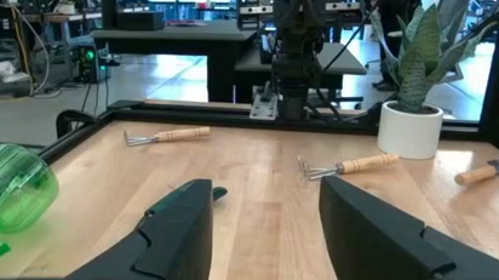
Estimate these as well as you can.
How far is the bottle @ (7, 186) displaced sideways from the gripper fingers? Left by 23.5 centimeters.
Estimate how far from the lens the bottle @ (7, 186) is. Approximately 39.8 centimeters.
